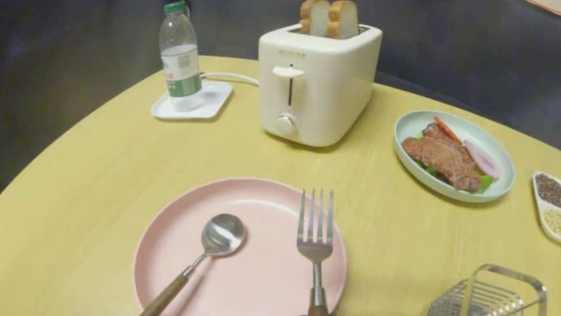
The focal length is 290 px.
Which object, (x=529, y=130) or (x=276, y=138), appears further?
(x=529, y=130)

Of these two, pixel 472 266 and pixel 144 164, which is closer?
pixel 472 266

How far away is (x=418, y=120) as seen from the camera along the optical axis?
18.02 inches

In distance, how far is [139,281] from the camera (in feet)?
0.781

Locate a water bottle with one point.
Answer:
(180, 59)

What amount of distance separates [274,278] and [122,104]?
1.812ft

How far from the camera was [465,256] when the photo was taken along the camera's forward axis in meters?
0.268

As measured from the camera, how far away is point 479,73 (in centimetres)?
54.7

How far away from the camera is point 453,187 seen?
31.4cm

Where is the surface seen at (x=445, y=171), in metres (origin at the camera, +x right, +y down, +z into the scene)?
(0.210, 0.014, 0.331)

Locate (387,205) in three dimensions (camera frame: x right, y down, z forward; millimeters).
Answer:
(132, 65, 336)

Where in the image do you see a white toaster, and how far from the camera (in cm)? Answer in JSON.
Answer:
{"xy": [317, 91], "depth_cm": 34.9}

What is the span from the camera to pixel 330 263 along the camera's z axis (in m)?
0.263

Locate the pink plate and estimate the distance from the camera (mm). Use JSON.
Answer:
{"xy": [245, 291], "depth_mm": 250}

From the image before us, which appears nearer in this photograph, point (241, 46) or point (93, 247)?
point (93, 247)

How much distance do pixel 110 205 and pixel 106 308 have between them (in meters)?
0.164

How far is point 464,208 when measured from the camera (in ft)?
1.068

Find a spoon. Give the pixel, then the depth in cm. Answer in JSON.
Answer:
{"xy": [185, 277], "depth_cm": 23.8}

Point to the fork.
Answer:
[315, 240]

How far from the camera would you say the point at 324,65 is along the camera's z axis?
12.71 inches

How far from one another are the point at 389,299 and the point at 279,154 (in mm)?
266

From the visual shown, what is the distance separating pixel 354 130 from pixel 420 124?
0.118m
